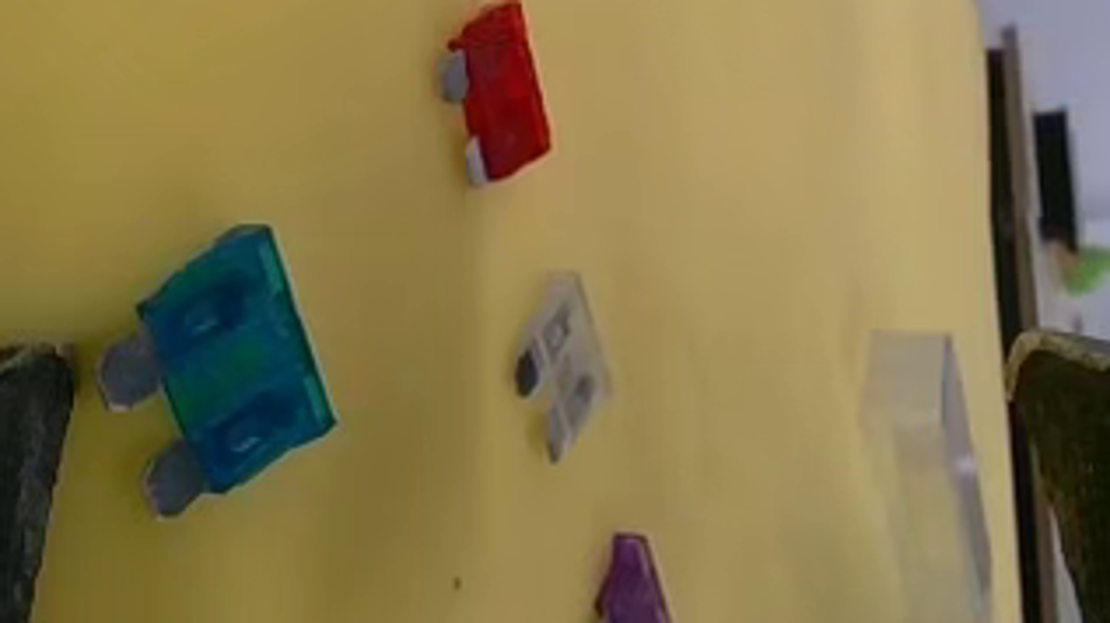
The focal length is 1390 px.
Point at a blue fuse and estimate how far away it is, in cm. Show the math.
Position in the image: (218, 341)
Edge pixels: (171, 279), (257, 471)
Size in pixels = sqrt((257 - 171)^2 + (471 - 279)^2) = 210 px
Physical size: about 1.6 cm
Depth = focal length * physical size / size in pixels = 1390 * 1.6 / 210 = 10.6 cm
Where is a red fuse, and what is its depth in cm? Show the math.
Position in the image: (491, 78)
Edge pixels: (474, 20), (512, 173)
Size in pixels = sqrt((512 - 474)^2 + (173 - 20)^2) = 158 px
Physical size: about 1.8 cm
Depth = focal length * physical size / size in pixels = 1390 * 1.8 / 158 = 15.8 cm
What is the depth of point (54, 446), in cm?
9.5
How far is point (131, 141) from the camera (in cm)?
10.9
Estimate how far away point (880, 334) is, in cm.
37.7
